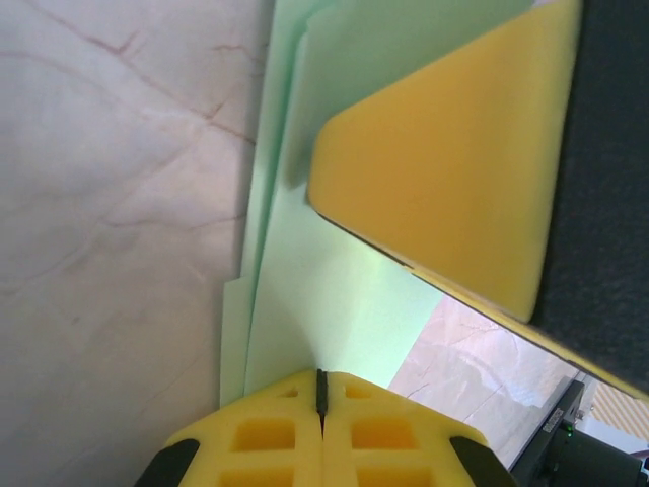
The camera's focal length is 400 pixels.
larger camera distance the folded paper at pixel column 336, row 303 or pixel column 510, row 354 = Pixel column 510, row 354.
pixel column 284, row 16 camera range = 0.066 m.
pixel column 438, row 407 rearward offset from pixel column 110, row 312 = 0.101 m.
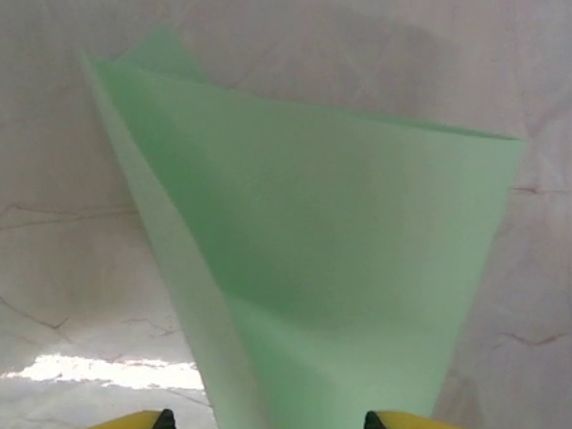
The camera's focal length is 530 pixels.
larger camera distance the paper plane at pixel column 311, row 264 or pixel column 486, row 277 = Pixel column 486, row 277.
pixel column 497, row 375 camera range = 0.168 m.
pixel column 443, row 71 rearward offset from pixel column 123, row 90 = 0.028 m.
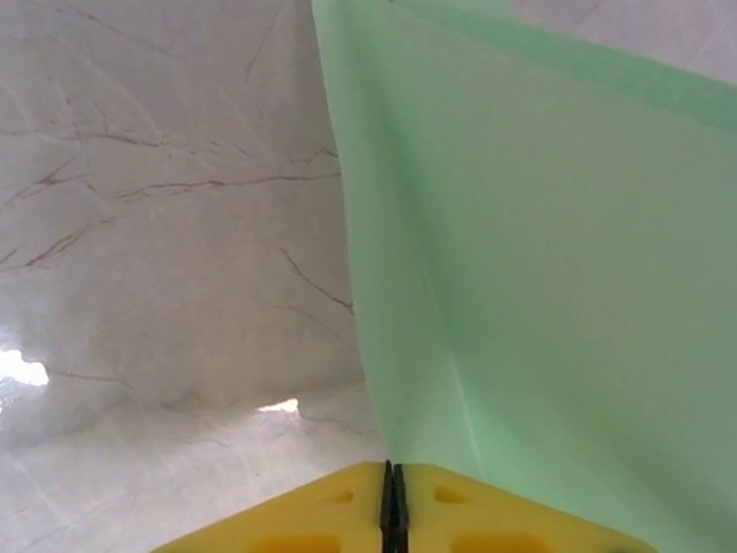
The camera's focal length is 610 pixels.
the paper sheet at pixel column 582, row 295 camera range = 0.120 m.
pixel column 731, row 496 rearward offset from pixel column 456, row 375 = 0.031 m.
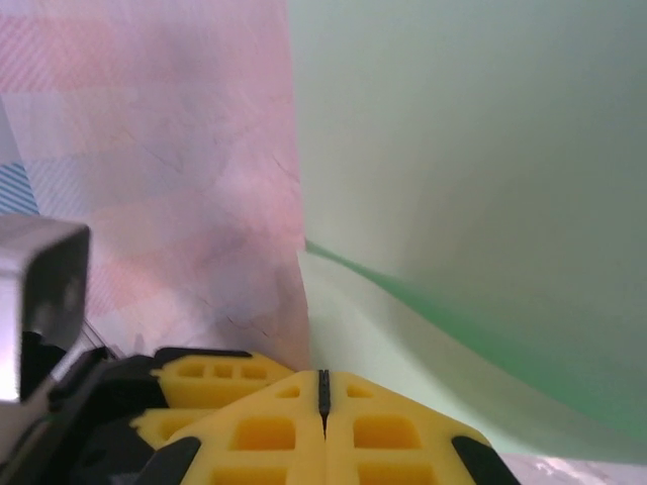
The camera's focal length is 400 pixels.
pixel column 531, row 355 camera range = 0.087 m.
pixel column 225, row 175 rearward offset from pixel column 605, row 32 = 0.093 m.
